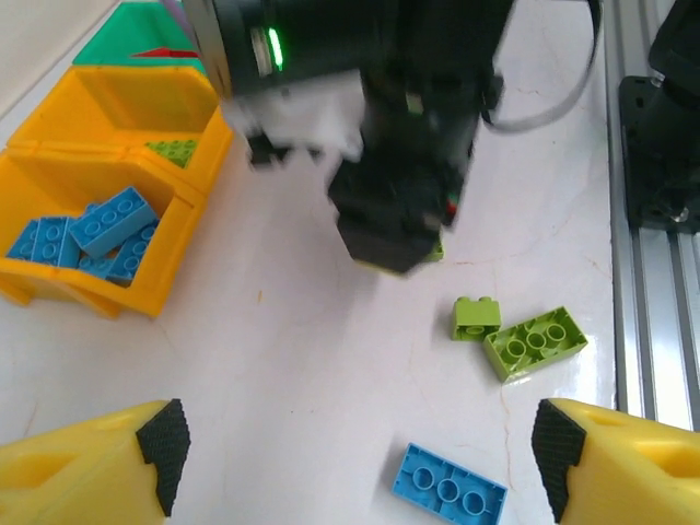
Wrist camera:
Input: With y pointing up, when moving the mouse from the wider lime brick located at [536, 341] to the loose blue brick located at [451, 487], is the vertical offset negative or positive?
Output: negative
Input: If you cut the photo in half but wanted to keep the small lime brick located at [476, 317], which half would you keep, right or left?
Output: right
Input: Which of right or left would make the claim 'the small lime brick located at [476, 317] isn't on the gripper's ___' the truth, judging by the camera view?
Output: left
